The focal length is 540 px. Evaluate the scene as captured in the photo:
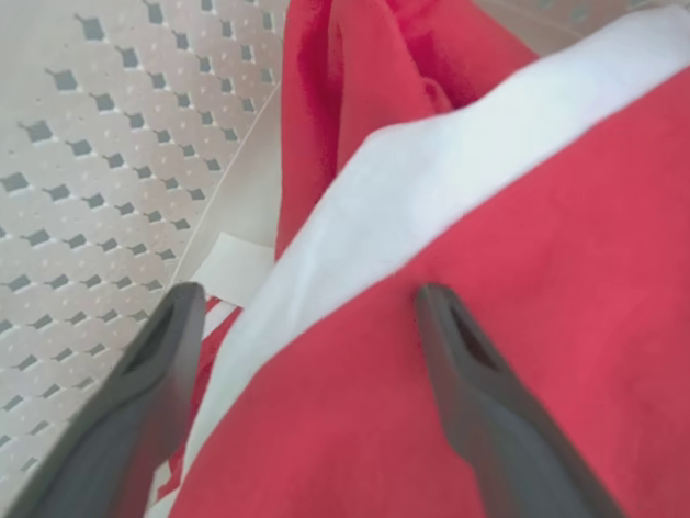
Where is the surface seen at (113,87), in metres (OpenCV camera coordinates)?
(-0.069, -0.051, 0.156)

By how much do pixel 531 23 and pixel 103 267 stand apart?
171 millimetres

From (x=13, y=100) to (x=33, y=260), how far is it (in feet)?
0.182

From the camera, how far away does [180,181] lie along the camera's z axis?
8.28 inches

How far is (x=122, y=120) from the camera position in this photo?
6.60 inches

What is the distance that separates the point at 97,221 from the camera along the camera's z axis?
182mm

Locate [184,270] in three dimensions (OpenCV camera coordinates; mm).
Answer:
(-68, 5, 224)

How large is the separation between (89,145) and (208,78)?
0.167ft

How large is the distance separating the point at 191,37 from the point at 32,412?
0.146 meters

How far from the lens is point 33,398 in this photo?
18.9 cm

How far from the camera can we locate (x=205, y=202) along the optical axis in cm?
22.4

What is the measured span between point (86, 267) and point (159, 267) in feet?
0.123

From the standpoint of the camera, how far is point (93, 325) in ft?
0.674

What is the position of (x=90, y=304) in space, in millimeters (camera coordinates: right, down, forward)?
(-97, 17, 199)

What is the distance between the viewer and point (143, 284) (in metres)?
0.219

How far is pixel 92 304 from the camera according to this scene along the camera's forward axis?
0.656ft

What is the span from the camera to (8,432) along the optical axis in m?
0.181
